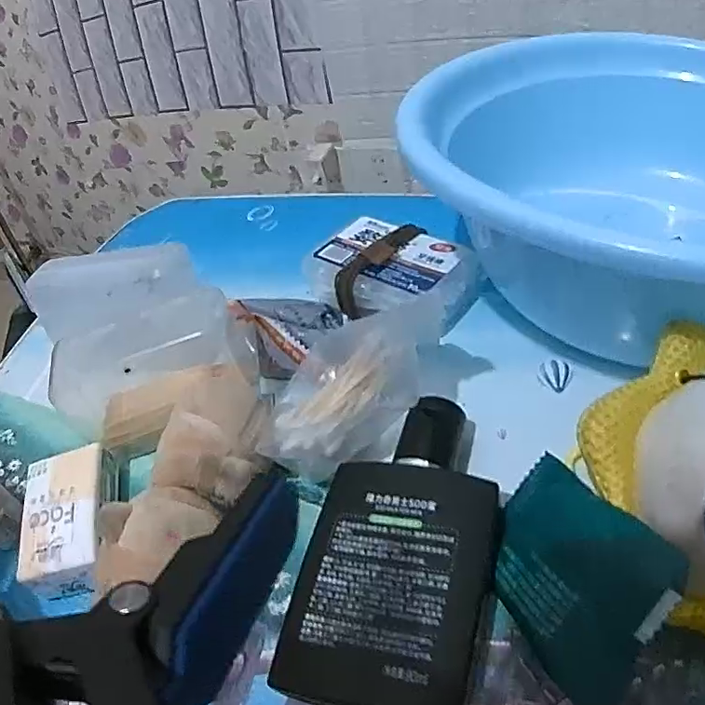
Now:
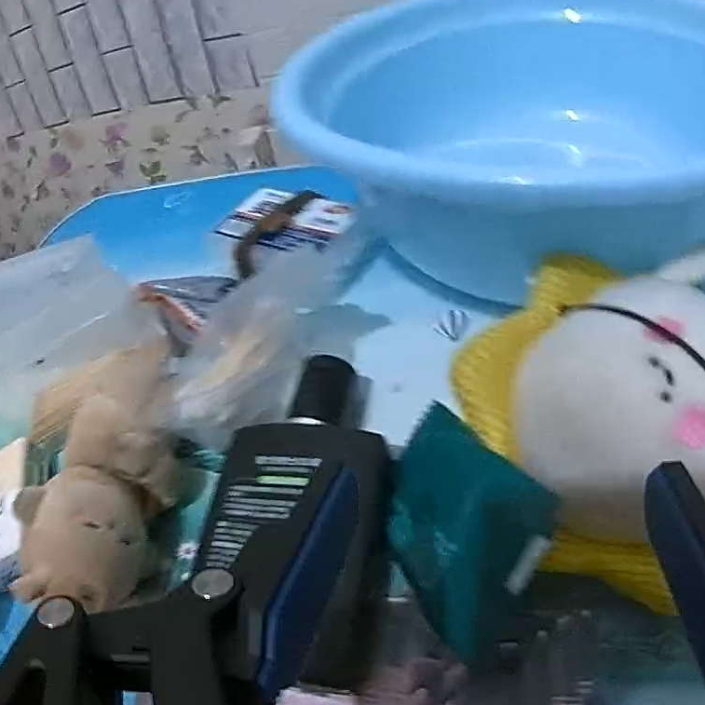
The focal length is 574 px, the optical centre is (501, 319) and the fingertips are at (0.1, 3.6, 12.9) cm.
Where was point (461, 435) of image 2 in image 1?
[582, 490]
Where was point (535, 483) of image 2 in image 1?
[665, 543]
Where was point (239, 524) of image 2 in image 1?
[346, 561]
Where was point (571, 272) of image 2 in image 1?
[695, 341]
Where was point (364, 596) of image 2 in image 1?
[473, 639]
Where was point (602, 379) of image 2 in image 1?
out of view
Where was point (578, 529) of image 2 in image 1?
[693, 587]
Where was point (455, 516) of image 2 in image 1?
[578, 567]
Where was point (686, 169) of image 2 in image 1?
out of view
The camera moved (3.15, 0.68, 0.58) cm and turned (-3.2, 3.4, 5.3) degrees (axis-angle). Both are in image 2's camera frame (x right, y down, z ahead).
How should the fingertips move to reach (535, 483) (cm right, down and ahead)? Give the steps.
Same point in image 1: (665, 543)
Lens distortion: too large to triangulate
Depth by eye ≈ 14.0 cm
Right of the camera = (x − centre x) × depth ÷ focal length = (535 − 501) × 14.0 ÷ 574 = 0.8 cm
Down from the camera = (y − centre y) × depth ÷ focal length = (483 − 319) × 14.0 ÷ 574 = 4.0 cm
From the fingertips = (right, down, depth) − fingertips = (0.8, 4.0, 14.0) − (0.1, 3.6, 12.9) = (0.7, 0.4, 1.1) cm
Would closing now pinch that exact spot? maybe
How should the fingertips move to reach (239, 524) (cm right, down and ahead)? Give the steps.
Same point in image 1: (346, 561)
Lens distortion: too large to triangulate
Depth by eye ≈ 15.9 cm
Right of the camera ≈ -8.3 cm
Down from the camera ≈ 6.5 cm
From the fingertips = (right, down, depth) − fingertips = (-8.3, 6.5, 15.9) − (0.1, 3.6, 12.9) = (-8.4, 2.9, 3.0) cm
Would closing now pinch that exact spot? no
